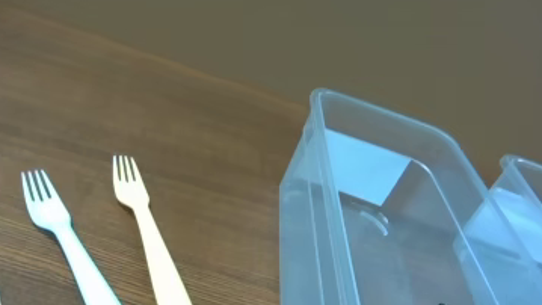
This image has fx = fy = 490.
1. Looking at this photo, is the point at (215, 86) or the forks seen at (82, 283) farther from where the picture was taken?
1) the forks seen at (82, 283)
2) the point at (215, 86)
2) the point at (215, 86)
